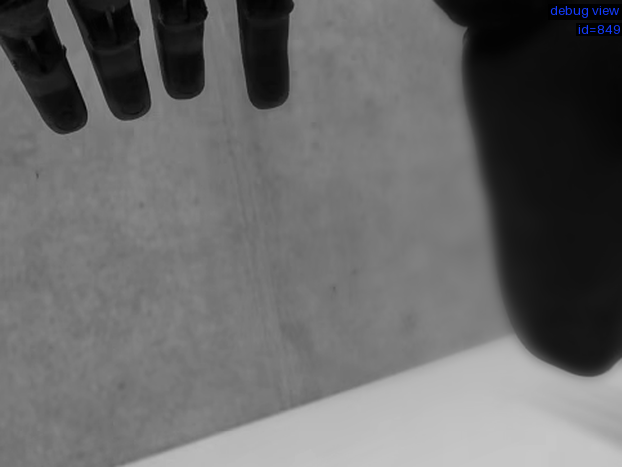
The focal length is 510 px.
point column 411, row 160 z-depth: 76.1cm.
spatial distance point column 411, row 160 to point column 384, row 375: 32.2cm.
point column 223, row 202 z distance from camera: 65.5cm.
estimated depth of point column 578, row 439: 55.9cm.
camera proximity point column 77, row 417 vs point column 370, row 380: Point column 77, row 417.
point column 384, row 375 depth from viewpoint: 75.4cm.
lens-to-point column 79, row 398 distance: 59.3cm.
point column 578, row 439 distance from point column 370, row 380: 27.7cm.
